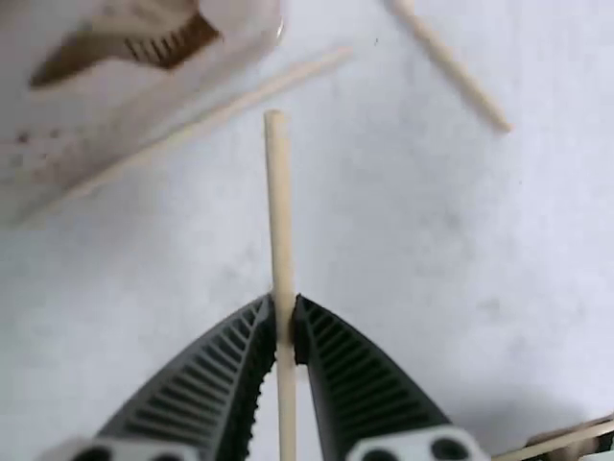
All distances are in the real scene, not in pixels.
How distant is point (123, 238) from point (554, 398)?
0.26 metres

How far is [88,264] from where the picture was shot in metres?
0.22

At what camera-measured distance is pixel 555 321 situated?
0.24 metres

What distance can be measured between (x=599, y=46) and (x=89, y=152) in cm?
23.4

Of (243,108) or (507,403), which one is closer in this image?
(243,108)

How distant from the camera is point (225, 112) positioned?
0.650 feet

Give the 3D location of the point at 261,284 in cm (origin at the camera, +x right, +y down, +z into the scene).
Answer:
(-2.5, 2.7, 22.8)

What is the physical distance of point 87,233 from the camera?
0.712 feet

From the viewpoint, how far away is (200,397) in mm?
89

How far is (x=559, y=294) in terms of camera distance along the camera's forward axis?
9.16 inches

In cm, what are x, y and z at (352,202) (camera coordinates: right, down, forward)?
(2.2, -1.5, 21.4)

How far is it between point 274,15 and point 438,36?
7.1cm

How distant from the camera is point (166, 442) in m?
0.08

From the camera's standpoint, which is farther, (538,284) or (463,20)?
(538,284)

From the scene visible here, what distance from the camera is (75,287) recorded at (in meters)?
0.23

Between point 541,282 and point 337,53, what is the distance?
0.16m
